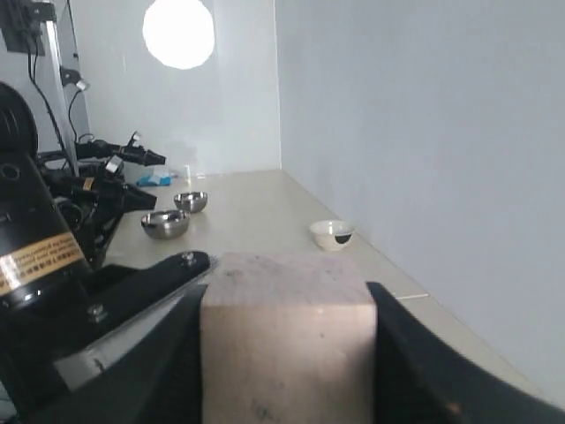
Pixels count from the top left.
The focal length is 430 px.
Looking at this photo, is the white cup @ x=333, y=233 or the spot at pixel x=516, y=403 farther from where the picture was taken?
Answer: the white cup @ x=333, y=233
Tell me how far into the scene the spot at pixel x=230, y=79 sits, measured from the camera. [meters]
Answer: 2.033 meters
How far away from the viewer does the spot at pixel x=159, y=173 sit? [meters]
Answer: 2.079 meters
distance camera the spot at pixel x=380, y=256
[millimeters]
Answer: 1088 millimeters
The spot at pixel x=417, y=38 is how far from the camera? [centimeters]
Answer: 88.7 centimeters
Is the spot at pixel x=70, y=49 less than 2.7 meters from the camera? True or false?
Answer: true
